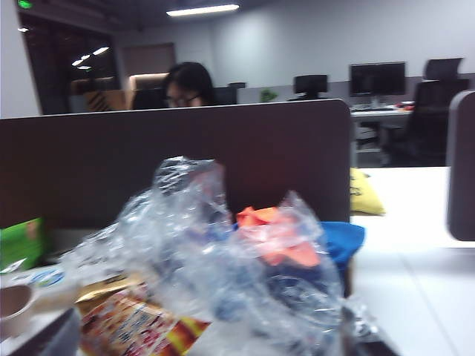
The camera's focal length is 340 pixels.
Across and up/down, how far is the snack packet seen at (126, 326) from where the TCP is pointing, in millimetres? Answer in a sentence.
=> The alignment correction needed for the snack packet seen at (126, 326) in the gripper's own frame is 155 millimetres to the left and 340 millimetres down.
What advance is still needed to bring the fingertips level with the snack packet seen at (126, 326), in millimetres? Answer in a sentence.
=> The axial distance from the jaws to the snack packet seen at (126, 326) is 226 millimetres.
